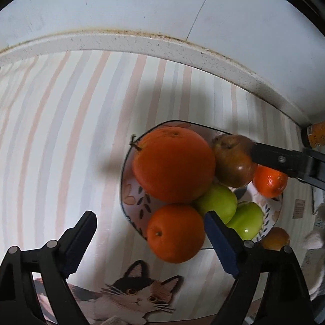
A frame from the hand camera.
Compute the depth of the small orange @ (174, 234) in camera coordinates. Report lengths in cm. Answer in a sentence.
The camera's distance to the small orange @ (174, 234) comes out to 12.5 cm.

Distance of the patterned plate @ (133, 197) relative to the small orange @ (174, 234) (cm)? Answer in a sentence.
The distance from the small orange @ (174, 234) to the patterned plate @ (133, 197) is 6.6 cm.

Depth check: is the patterned plate @ (133, 197) in front of the big orange @ (173, 164) from the camera's point of view?
No

Distance of the striped mat @ (48, 150) from the lens (cm)? Answer in a sentence.
The camera is separated from the striped mat @ (48, 150) by 17.0 cm.

Kindly provide the distance between the big orange @ (173, 164) and the striped mat @ (48, 150). Report lengths in cm. Answer in a sentence.
The estimated distance from the striped mat @ (48, 150) to the big orange @ (173, 164) is 17.4 cm.

Which is closer: the spot at pixel (146, 65), the brownish-red apple @ (233, 160)? Answer in a sentence.
Comparing the spot at pixel (146, 65) and the brownish-red apple @ (233, 160), the smaller distance from the camera belongs to the brownish-red apple @ (233, 160).

If you measured straight from the spot at pixel (206, 161) to the brownish-red apple @ (233, 160) with a ruler, what would you get (cm)? Answer in a sentence.
The spot at pixel (206, 161) and the brownish-red apple @ (233, 160) are 4.2 cm apart.

please estimate depth for the spot at pixel (151, 138)
Report lengths in cm. Answer in a sentence.
The spot at pixel (151, 138) is at a depth of 13.3 cm.

